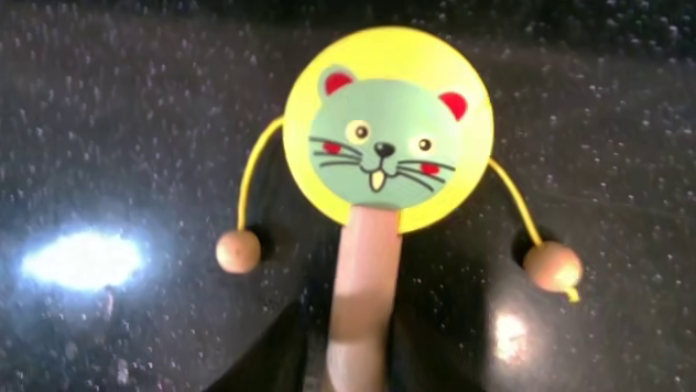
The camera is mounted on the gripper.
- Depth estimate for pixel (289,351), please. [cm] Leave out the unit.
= 7.2
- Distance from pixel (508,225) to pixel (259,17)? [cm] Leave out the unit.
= 8.4
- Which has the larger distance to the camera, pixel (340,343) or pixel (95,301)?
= pixel (95,301)
